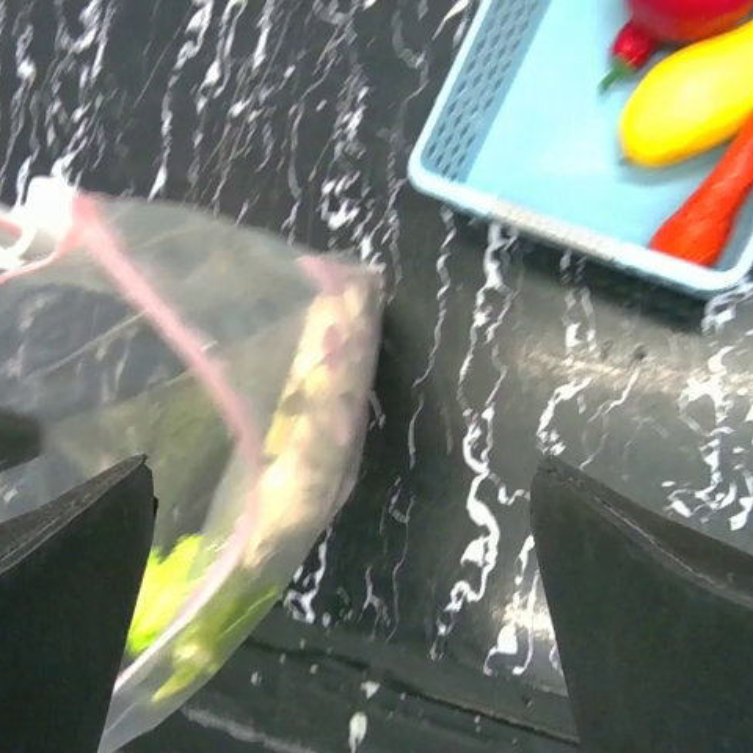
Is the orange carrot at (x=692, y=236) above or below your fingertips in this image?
In the image, the orange carrot at (x=692, y=236) is above the fingertips.
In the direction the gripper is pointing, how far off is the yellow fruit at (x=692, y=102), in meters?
That'd be 0.311 m.
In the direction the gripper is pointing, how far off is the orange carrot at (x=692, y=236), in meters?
That'd be 0.249 m.
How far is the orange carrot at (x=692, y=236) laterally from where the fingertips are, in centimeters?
Roughly 21.4 cm right.
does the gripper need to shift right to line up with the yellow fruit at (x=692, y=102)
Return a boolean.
True
